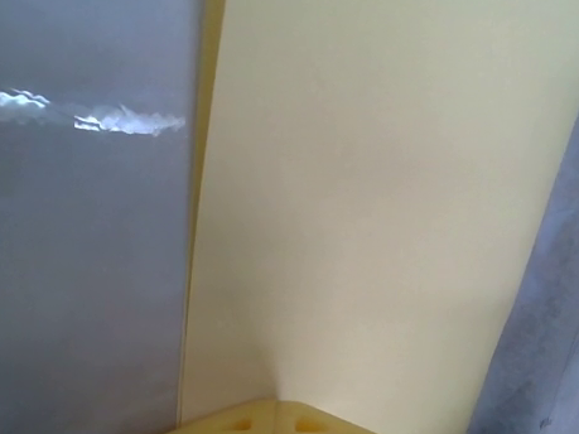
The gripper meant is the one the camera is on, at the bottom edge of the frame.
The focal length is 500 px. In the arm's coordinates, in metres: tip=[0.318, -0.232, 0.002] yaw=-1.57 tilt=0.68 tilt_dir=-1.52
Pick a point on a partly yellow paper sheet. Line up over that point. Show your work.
Partly yellow paper sheet: pixel (404, 75)
Going straight down, the gripper lands at: (272, 423)
Error right in the picture ~ 0.017 m
Error up in the picture ~ 0.063 m
Picture right, in the arm's axes = (cos(yaw), sin(yaw)) = (cos(-1.57), sin(-1.57)) = (0.001, -1.000)
Picture up, in the arm's axes = (-sin(yaw), cos(yaw)) = (1.000, 0.001)
Move = error right * picture right + error up * picture up = 0.017 * (0.001, -1.000) + 0.063 * (1.000, 0.001) = (0.063, -0.017) m
New position = tip + move = (0.318, -0.232) + (0.063, -0.017) = (0.381, -0.249) m
Distance to move = sqrt(0.063**2 + (-0.017)**2) = 0.065 m
Already lined up (within 0.02 m)? 0.065 >= 0.02, so no
